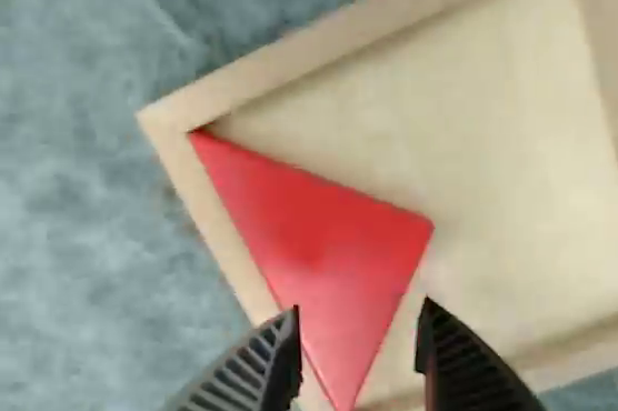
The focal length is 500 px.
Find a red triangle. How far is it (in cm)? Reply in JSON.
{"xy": [337, 252], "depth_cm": 14.0}
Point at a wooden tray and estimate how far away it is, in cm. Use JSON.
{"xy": [495, 112], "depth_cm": 13.2}
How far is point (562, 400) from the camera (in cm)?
16.3
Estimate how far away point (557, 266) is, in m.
0.148
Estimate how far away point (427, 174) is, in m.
0.137
